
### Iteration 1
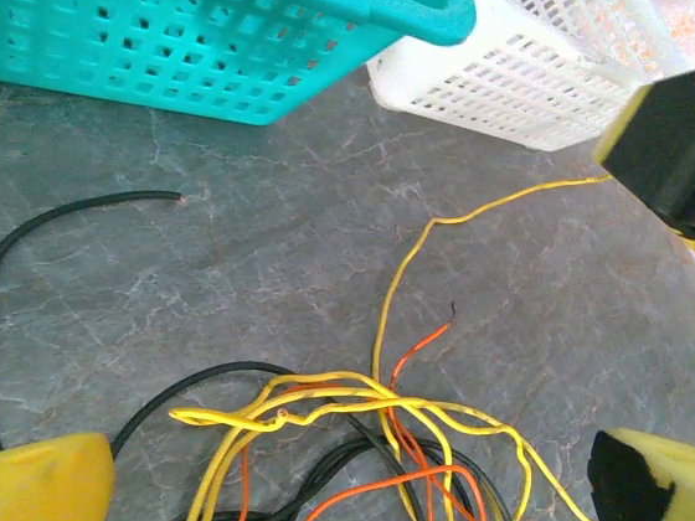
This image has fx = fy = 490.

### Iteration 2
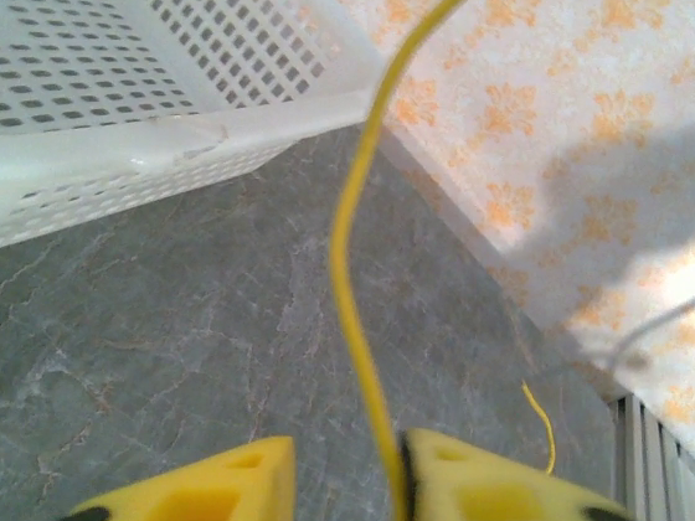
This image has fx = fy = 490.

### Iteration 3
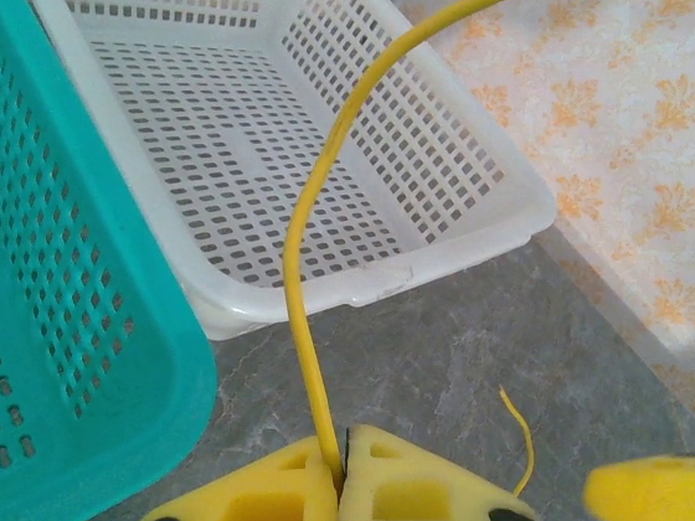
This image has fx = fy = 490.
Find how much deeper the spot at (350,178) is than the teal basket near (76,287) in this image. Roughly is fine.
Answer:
22 cm
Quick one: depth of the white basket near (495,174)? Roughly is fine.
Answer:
35 cm
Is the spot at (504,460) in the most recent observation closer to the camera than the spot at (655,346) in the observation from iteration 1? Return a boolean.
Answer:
true
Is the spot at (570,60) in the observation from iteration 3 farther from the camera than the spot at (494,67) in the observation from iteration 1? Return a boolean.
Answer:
true
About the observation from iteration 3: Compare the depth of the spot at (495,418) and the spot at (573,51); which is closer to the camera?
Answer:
the spot at (495,418)
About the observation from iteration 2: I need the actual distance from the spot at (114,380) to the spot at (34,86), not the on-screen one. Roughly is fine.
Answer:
16 cm
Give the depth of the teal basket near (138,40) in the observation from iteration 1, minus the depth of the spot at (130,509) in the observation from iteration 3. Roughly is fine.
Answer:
-4 cm
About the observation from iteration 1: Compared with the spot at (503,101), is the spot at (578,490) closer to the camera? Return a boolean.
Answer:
true
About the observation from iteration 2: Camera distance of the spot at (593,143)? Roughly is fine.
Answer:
45 cm
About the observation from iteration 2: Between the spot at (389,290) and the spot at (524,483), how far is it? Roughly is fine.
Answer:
29 cm
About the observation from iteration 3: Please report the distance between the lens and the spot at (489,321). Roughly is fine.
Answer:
39 cm
